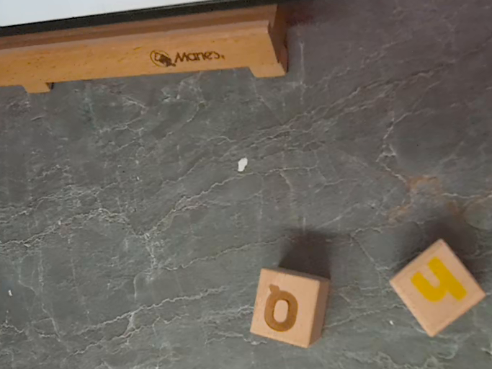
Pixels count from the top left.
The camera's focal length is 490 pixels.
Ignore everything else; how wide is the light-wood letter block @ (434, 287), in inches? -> ~1.1 inches.
